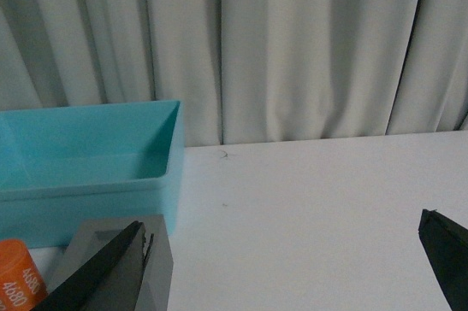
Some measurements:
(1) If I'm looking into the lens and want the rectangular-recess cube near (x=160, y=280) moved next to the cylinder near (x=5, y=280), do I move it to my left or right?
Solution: Right
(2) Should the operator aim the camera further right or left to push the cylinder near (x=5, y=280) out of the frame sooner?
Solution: Right
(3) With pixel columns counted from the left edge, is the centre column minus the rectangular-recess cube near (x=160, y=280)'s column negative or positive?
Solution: Positive
